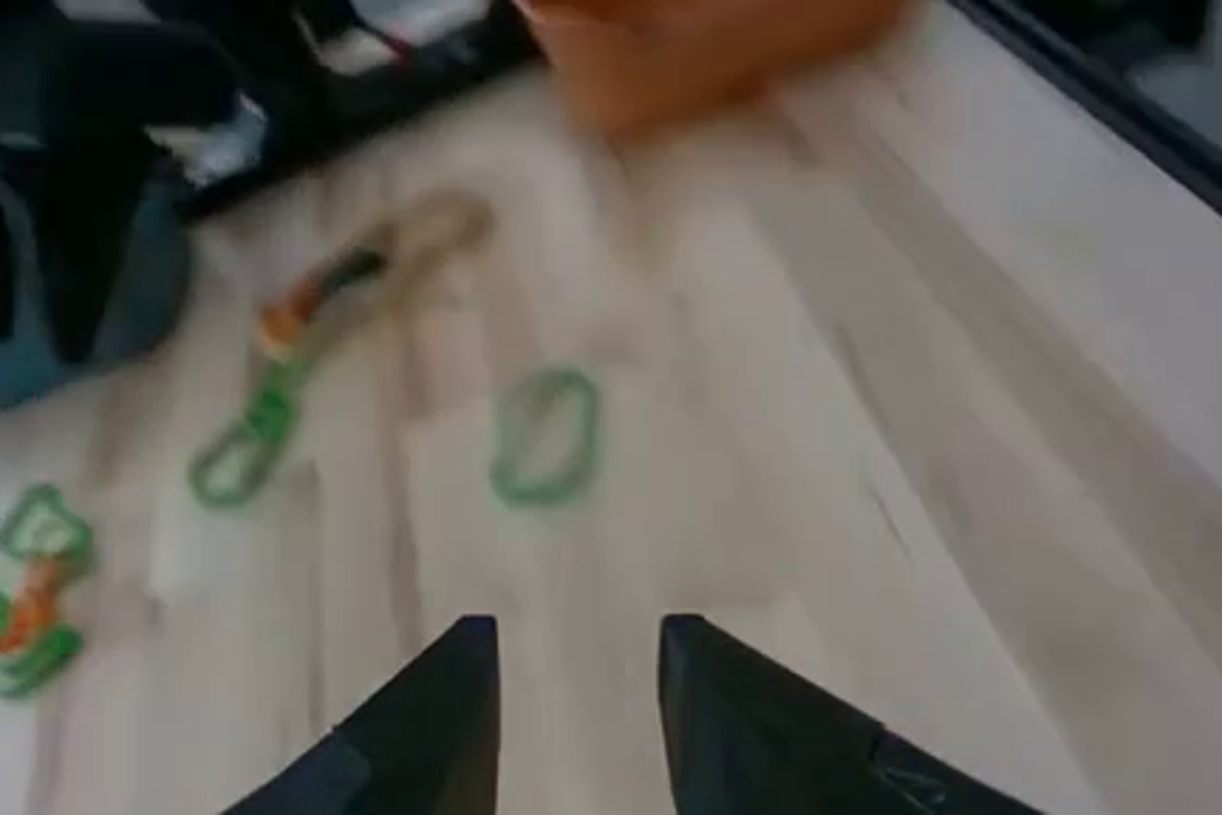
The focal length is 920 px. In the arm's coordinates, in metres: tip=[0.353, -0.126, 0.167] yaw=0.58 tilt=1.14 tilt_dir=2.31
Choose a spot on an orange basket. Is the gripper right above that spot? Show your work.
Orange basket: pixel (668, 43)
Spot straight below the gripper: below the image
Error right in the image ≈ 0.045 m
Error up in the image ≈ 0.407 m
Image right, in the arm's axes = (cos(yaw), sin(yaw)) = (cos(0.58), sin(0.58)) = (0.836, 0.548)
Image up, in the arm's axes = (-sin(yaw), cos(yaw)) = (-0.548, 0.836)
Move = error right × image right + error up × image up = 0.045 × (0.836, 0.548) + 0.407 × (-0.548, 0.836) = (-0.185, 0.365) m
New position = tip + move = (0.353, -0.126) + (-0.185, 0.365) = (0.168, 0.239) m
Length of the move = √((-0.185)² + 0.365²) = 0.409 m
Lined up (within 0.02 m)? 0.409 ≥ 0.02, so no
